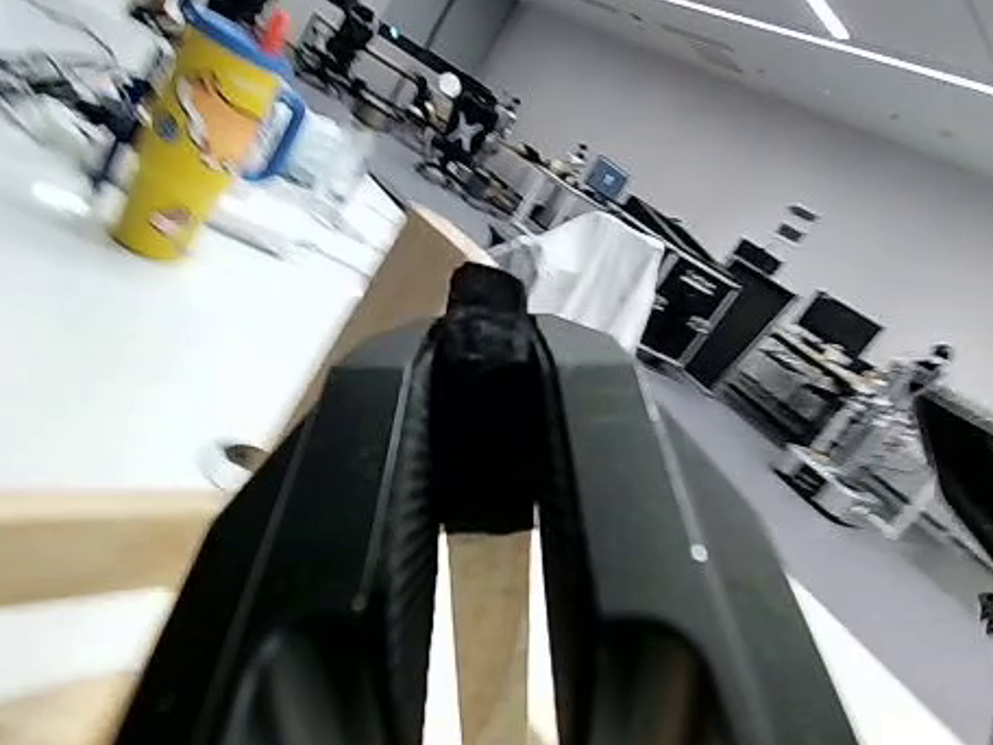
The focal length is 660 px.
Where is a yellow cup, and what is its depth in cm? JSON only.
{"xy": [225, 90], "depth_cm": 54.3}
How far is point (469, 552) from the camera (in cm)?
9.3
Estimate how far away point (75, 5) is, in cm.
124.7
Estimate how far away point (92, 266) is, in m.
0.523
